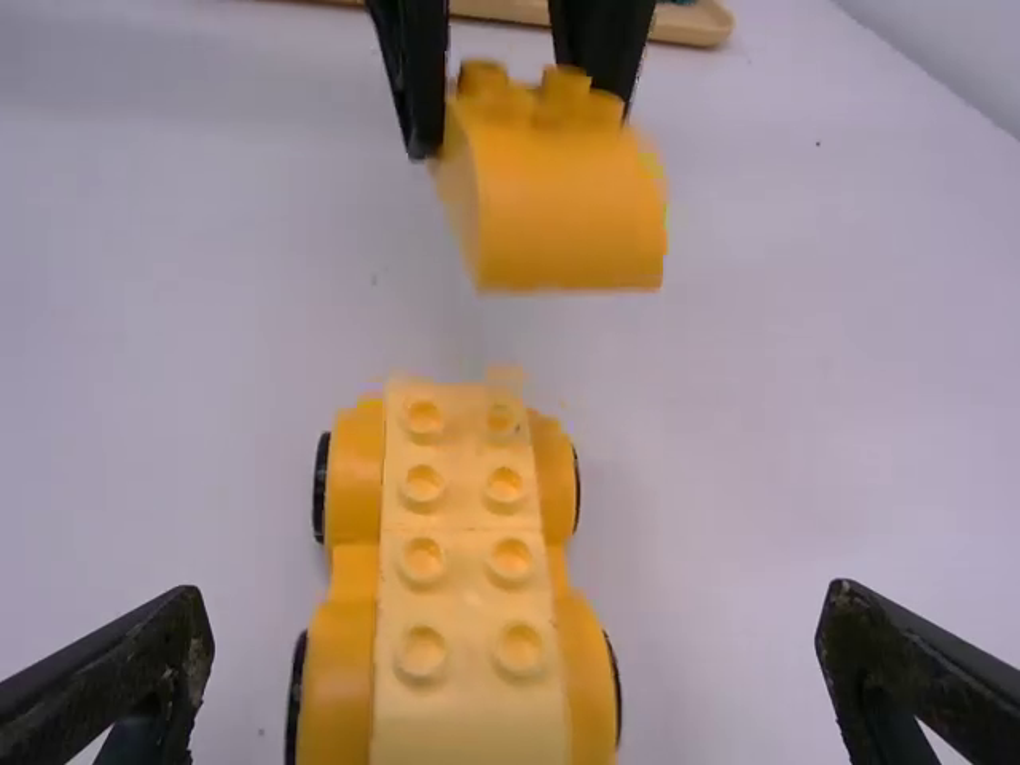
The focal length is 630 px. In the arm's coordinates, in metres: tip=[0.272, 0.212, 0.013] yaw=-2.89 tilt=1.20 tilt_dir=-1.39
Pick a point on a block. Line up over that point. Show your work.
Block: at (566, 198)
Where the gripper would land: (501, 652)
Offset right in the picture ≈ 0.001 m
Offset up in the picture ≈ 0.048 m
Picture right, in the arm's axes = (cos(yaw), sin(yaw)) = (cos(-2.89), sin(-2.89)) = (-0.969, -0.249)
Picture up, in the arm's axes = (-sin(yaw), cos(yaw)) = (0.249, -0.969)
Move = offset right * picture right + offset up * picture up = 0.001 * (-0.969, -0.249) + 0.048 * (0.249, -0.969) = (0.011, -0.047) m
New position = tip + move = (0.272, 0.212) + (0.011, -0.047) = (0.283, 0.165) m
Length of the move = sqrt(0.011^2 + (-0.047)^2) = 0.048 m
Already lined up (within 0.02 m)? 0.048 >= 0.02, so no
